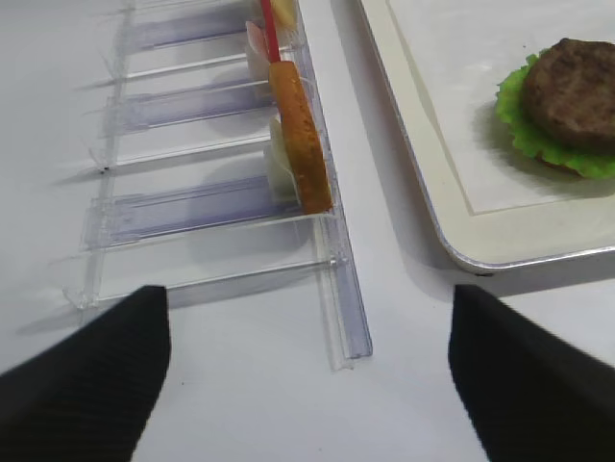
Question: Would you say the red strip at column 272, row 29 is left or right of the gripper?
Answer: I'd say left.

Question: what's the forward distance to the red strip at column 272, row 29 from the fingertips along the tool axis
No need to be exact.
Answer: Close to 29 cm.

